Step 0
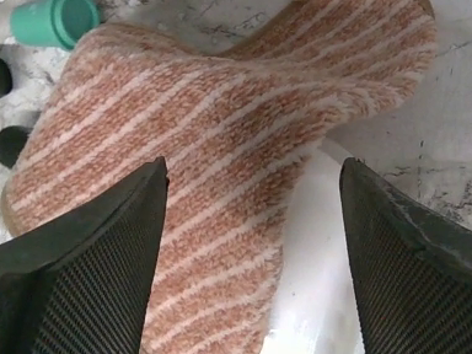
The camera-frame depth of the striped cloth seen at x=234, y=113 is 19.1 centimetres.
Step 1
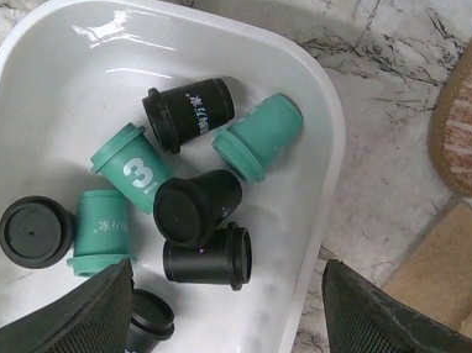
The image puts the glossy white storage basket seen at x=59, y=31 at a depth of 23.0 centimetres.
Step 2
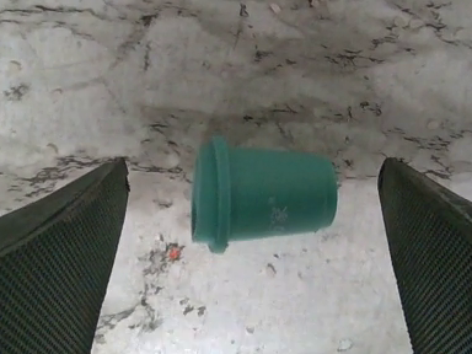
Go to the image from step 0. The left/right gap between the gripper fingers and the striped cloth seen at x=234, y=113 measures 0.5 centimetres left.
